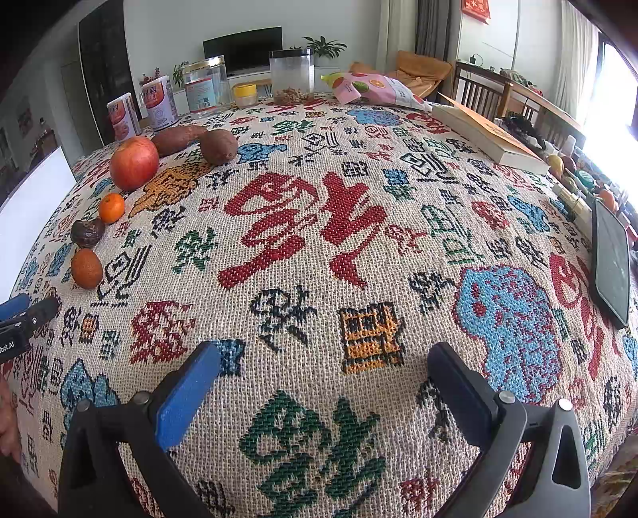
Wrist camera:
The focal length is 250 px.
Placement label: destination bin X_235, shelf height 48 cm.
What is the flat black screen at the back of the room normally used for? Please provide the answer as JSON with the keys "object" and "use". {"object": "television", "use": "watching programmes and videos"}
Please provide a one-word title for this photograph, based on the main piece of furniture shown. Tabletop
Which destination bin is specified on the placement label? The destination bin specified on the label is X_235.
point 268,366 or the snack bag at 375,90 nearer to camera point 268,366
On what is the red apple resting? The red apple is resting on the patterned cloth that covers the table.
